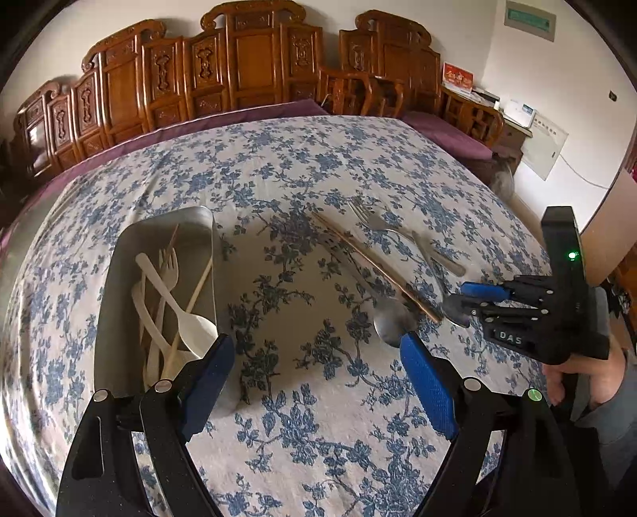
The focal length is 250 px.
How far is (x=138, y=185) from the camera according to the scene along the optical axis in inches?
14.27

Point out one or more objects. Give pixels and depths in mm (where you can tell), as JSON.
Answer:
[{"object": "metal tray", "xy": [119, 278], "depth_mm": 195}, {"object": "blue-flowered cloth", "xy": [318, 167], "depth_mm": 402}, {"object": "wall", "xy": [557, 119]}]

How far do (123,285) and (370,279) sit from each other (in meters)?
0.27

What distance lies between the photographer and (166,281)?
23.2cm

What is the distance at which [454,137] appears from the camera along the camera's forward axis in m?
0.91

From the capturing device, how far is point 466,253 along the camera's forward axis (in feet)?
0.99

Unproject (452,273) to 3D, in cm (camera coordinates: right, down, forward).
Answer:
(17.0, 0.3, 27.7)

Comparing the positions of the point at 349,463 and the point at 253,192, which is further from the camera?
the point at 253,192

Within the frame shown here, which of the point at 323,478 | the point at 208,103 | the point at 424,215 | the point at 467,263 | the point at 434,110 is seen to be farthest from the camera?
the point at 434,110

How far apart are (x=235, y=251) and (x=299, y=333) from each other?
12.6 cm

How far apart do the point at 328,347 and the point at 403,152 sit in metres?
0.47

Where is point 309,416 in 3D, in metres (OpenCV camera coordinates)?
(-0.007, 0.119, 0.174)

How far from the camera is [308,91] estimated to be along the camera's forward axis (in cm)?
102.0

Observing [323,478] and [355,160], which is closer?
[323,478]

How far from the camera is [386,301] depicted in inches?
9.72

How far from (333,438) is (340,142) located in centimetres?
52.2

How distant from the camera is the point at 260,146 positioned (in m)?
0.45

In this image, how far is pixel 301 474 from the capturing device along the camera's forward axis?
14.3 cm
